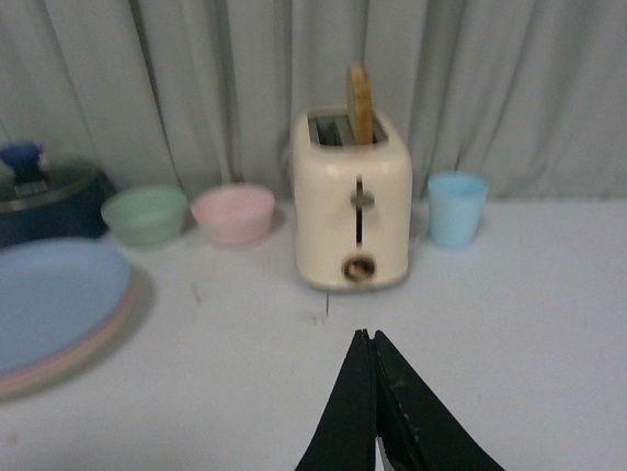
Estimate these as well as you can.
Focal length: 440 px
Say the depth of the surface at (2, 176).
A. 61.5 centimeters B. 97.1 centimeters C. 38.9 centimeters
A. 61.5 centimeters
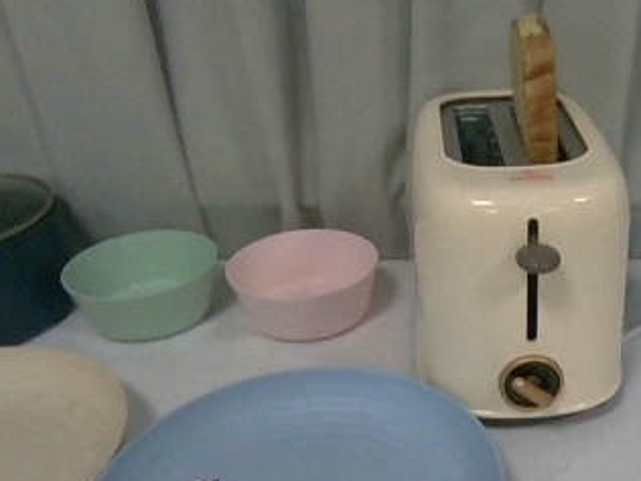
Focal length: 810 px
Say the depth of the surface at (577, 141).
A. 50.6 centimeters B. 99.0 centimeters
A. 50.6 centimeters
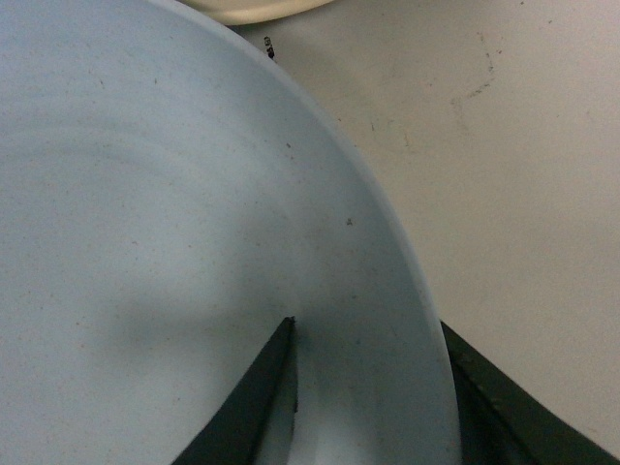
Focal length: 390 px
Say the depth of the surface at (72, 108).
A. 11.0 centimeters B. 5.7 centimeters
A. 11.0 centimeters
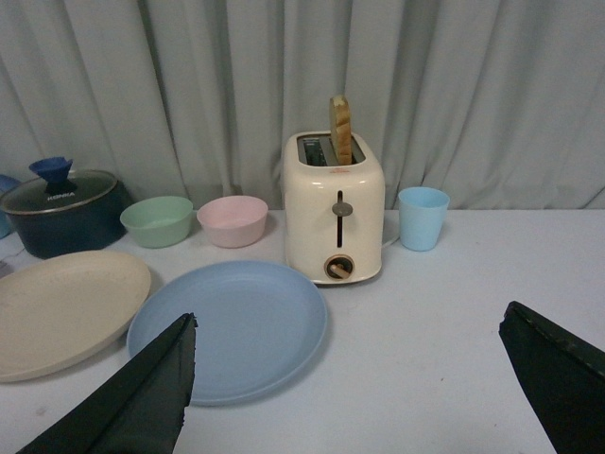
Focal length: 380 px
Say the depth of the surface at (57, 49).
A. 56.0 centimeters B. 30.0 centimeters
A. 56.0 centimeters
